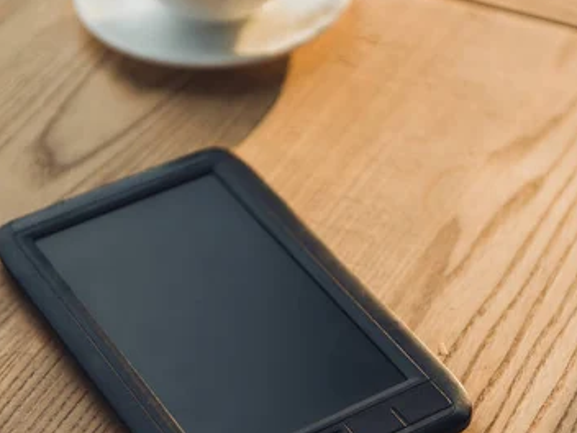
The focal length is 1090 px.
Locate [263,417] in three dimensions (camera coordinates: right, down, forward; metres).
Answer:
(-0.01, 0.11, 0.61)

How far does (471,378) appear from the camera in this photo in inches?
26.0

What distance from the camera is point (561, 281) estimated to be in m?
0.72

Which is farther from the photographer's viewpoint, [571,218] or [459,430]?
[571,218]

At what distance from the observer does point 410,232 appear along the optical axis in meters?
0.76

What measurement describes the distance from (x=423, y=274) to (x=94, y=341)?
22cm

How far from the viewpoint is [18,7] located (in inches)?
37.6

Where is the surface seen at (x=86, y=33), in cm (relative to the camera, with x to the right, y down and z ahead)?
(-17, -16, 93)

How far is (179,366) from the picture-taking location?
64 cm

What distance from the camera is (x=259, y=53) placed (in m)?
0.87

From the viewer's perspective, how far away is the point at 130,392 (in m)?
0.62

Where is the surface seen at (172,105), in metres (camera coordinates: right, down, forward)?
(-0.09, -0.09, 0.87)

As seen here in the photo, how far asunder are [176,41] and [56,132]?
0.13m

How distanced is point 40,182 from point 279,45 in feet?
0.73

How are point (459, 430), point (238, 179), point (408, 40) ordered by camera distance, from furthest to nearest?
point (408, 40) → point (238, 179) → point (459, 430)

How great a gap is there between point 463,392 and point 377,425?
6cm

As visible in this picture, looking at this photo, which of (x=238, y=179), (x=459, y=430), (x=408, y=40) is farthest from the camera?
(x=408, y=40)

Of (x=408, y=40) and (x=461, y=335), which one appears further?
(x=408, y=40)

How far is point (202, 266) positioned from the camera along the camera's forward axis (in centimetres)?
70

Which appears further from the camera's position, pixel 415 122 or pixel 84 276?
pixel 415 122

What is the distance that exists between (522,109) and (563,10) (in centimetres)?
15

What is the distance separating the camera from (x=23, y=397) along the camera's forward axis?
0.65m

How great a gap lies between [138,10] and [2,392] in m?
0.39
